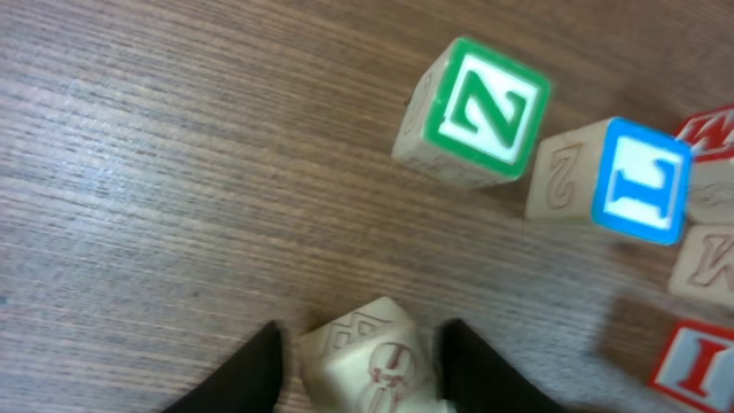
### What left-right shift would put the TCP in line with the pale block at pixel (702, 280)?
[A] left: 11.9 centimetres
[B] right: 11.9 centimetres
[B] right: 11.9 centimetres

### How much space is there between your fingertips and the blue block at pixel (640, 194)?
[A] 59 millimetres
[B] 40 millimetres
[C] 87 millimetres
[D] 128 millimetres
[C] 87 millimetres

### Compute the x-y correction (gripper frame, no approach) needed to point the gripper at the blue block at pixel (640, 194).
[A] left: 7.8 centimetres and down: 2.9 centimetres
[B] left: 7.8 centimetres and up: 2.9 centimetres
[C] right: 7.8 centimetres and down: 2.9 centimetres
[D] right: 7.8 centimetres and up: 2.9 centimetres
[D] right: 7.8 centimetres and up: 2.9 centimetres

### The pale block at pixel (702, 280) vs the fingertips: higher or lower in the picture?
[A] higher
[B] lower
[A] higher

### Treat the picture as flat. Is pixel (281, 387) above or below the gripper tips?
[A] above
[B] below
[B] below

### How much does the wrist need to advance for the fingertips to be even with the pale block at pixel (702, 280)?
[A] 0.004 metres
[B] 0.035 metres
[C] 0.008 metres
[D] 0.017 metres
[B] 0.035 metres

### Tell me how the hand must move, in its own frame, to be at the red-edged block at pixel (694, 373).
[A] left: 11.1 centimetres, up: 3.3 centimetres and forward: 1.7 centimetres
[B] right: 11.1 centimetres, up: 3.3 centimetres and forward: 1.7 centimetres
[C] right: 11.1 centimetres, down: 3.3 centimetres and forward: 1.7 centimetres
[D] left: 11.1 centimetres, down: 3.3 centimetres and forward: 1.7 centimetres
[C] right: 11.1 centimetres, down: 3.3 centimetres and forward: 1.7 centimetres

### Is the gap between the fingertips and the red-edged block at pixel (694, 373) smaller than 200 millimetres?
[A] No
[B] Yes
[B] Yes

